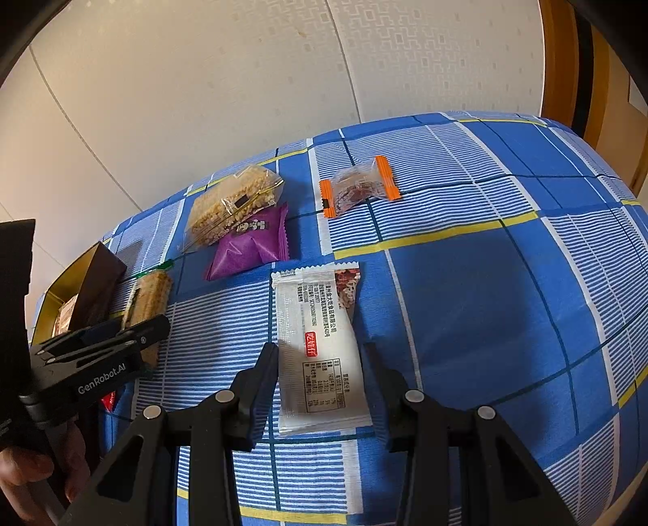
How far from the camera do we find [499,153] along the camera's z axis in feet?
0.559

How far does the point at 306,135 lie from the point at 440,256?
258 millimetres

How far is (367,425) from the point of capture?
0.102 metres

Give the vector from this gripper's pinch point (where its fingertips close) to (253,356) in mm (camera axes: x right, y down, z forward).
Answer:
(-40, 8, 13)

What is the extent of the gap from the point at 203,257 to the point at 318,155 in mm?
152

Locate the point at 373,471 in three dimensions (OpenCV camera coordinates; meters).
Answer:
(0.026, 0.090, 0.091)

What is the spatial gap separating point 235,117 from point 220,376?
0.302m

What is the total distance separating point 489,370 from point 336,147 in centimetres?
23.9

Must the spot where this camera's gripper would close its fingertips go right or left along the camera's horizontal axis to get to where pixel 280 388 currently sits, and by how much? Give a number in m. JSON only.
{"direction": "left", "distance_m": 0.018}

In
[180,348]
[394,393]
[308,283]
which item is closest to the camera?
[394,393]

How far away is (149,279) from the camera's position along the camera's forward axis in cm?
18.4

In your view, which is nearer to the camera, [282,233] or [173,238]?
[282,233]

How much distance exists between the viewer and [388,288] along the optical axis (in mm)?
140

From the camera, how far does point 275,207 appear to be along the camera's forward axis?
17.2cm

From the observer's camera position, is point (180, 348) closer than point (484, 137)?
Yes

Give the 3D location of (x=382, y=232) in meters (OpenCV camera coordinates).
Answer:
(0.043, -0.033, 0.162)

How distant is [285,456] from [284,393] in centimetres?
3.9

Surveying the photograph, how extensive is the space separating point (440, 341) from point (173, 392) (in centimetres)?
17.5

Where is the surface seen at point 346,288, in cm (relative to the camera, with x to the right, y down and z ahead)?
(1.5, 0.3, 13.3)

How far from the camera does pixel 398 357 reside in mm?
119

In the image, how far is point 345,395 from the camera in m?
0.104

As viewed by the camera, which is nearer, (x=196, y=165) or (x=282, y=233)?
(x=282, y=233)

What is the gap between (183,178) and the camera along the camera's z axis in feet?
1.052

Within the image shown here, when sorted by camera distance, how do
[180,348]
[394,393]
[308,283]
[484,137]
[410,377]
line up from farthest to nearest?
[484,137] > [180,348] > [308,283] > [410,377] > [394,393]

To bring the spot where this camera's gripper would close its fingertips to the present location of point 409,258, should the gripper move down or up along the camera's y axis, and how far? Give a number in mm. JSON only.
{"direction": "up", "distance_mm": 51}

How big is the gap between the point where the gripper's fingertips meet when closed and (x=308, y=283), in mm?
36

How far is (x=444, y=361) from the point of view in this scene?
11.0cm
